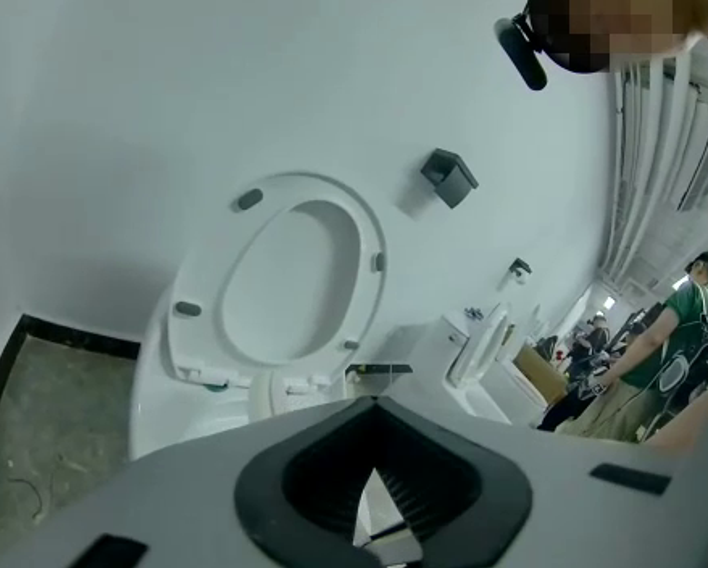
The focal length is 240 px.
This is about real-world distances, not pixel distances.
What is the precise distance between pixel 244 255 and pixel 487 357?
4.083 ft

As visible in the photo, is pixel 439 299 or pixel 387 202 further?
pixel 439 299

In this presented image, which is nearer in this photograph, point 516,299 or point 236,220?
point 236,220

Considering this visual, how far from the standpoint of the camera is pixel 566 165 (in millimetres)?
1130

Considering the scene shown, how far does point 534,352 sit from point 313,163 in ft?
8.131

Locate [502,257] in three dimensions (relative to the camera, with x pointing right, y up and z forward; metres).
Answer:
(0.920, 0.162, 1.352)

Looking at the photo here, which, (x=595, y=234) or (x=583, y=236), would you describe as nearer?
(x=583, y=236)

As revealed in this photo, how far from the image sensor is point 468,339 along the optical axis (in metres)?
0.994

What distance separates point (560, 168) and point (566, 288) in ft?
8.023

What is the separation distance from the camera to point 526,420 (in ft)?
4.900

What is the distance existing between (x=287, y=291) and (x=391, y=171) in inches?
20.41

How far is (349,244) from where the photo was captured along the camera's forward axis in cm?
44.0

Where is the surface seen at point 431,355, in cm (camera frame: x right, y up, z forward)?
(36.1, -34.1, 108.7)

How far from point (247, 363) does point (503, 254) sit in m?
1.488

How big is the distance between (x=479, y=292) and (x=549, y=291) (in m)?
1.583

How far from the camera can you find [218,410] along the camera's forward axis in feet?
1.324

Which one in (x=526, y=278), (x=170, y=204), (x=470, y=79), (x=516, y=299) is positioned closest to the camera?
(x=170, y=204)

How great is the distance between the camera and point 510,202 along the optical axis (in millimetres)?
1071

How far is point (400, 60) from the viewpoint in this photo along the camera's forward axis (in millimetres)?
514

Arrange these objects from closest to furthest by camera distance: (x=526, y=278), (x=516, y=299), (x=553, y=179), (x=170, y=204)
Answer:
1. (x=170, y=204)
2. (x=553, y=179)
3. (x=526, y=278)
4. (x=516, y=299)

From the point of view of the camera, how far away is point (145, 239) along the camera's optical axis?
0.534m

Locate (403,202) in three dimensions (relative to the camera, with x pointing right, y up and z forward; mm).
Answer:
(172, 284, 807)

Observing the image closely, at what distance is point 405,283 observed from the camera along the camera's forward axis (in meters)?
1.070
